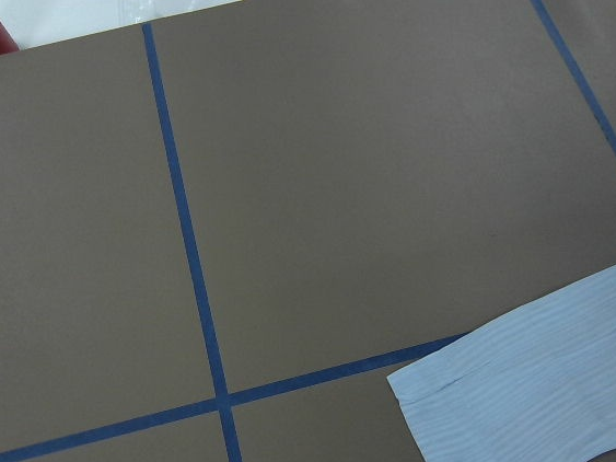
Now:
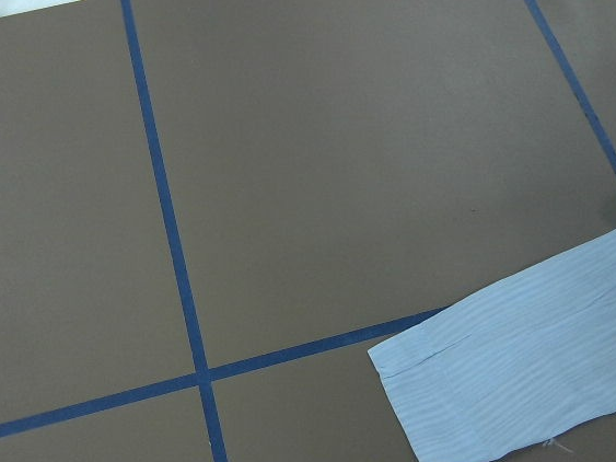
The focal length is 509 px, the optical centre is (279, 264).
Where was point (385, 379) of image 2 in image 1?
[405, 406]
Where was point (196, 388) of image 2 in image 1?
[216, 413]
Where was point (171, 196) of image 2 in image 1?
[192, 222]
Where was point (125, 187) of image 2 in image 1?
[147, 213]
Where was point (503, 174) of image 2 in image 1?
[523, 199]
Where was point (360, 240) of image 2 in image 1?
[379, 265]
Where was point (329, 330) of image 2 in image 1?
[348, 355]
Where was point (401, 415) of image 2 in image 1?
[420, 442]
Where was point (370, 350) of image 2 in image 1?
[389, 377]
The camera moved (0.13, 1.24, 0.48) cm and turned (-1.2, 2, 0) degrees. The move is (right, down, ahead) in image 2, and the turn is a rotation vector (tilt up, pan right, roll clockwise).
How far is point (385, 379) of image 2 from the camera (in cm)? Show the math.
Match in image 1: (405, 406)
Lens distortion: small
Without the rotation = (405, 406) rotated by (1.2, -2, 0) degrees = (386, 393)
Shift in y = 393 - 379 = 14 px
Pixels from centre = 393 - 264 = 129 px
Depth = (focal length * move down - pixels from centre * move ahead) / shift = (509 * 1.24 - 129 * 0.48) / 14 = (631.16 - 61.92) / 14 = 569.24 / 14 = 40.7 cm
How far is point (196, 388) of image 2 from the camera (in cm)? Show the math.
Match in image 1: (216, 413)
Lens distortion: small
Without the rotation = (216, 413) rotated by (1.2, -2, 0) degrees = (198, 402)
Shift in y = 402 - 388 = 14 px
Pixels from centre = 402 - 264 = 138 px
Depth = (focal length * move down - pixels from centre * move ahead) / shift = (509 * 1.24 - 138 * 0.48) / 14 = (631.16 - 66.24) / 14 = 564.92 / 14 = 40.4 cm
